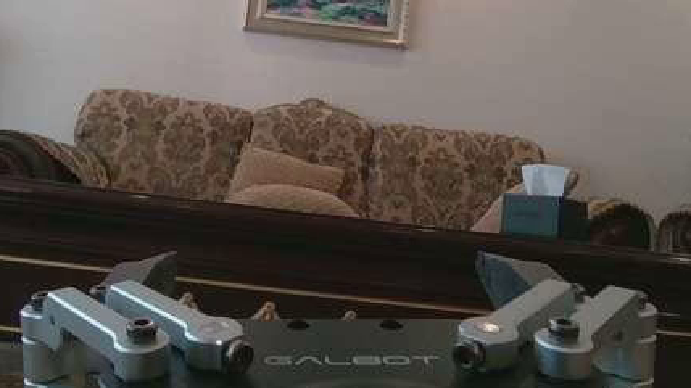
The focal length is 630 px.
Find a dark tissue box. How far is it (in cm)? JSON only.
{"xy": [529, 216], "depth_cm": 124.4}
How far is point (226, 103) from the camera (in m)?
3.146
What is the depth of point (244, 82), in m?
3.162
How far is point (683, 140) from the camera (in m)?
3.125
